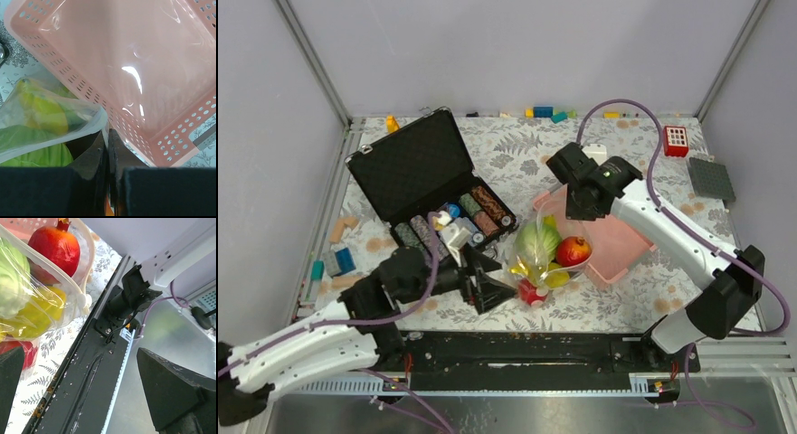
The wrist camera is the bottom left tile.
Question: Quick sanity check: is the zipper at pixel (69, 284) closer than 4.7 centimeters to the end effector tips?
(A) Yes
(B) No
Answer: B

